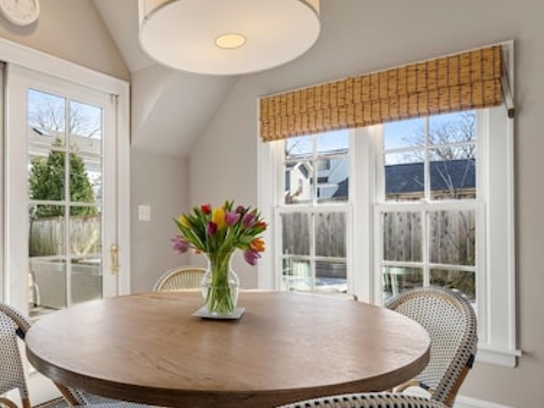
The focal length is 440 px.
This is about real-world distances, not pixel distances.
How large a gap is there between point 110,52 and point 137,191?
3.39 feet

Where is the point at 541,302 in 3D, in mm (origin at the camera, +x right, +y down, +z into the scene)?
(1368, 517, 2515)

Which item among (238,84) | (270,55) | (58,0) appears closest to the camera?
(270,55)

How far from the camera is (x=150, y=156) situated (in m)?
3.47

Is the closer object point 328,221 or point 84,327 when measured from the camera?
point 84,327

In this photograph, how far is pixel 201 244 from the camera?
156 cm

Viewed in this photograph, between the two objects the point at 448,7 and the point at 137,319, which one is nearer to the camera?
the point at 137,319

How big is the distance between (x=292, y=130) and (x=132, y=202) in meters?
1.31

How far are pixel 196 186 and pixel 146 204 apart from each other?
0.50 meters

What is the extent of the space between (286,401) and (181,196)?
2987 mm

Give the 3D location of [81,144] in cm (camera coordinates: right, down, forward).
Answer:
(-135, -42, 298)

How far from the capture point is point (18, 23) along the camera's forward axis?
8.24ft

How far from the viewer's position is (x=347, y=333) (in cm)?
136

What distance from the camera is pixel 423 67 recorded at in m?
2.79

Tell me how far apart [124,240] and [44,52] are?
4.54ft

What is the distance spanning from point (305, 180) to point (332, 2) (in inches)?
47.8

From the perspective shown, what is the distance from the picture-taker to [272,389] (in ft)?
2.91

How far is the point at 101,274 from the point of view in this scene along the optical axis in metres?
3.07

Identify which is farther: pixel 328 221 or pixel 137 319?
pixel 328 221

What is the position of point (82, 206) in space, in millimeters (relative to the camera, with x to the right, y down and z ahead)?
(-1341, 20, 2958)

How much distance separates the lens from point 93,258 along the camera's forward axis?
3.01m

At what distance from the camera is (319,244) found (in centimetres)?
324

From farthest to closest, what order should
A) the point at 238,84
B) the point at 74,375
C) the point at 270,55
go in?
the point at 238,84, the point at 270,55, the point at 74,375
